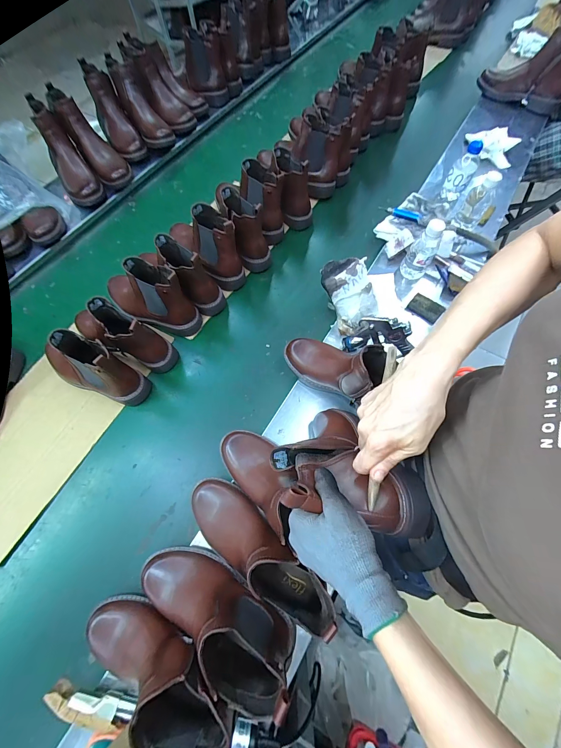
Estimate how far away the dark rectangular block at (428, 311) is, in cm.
64.7
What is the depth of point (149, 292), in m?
0.603
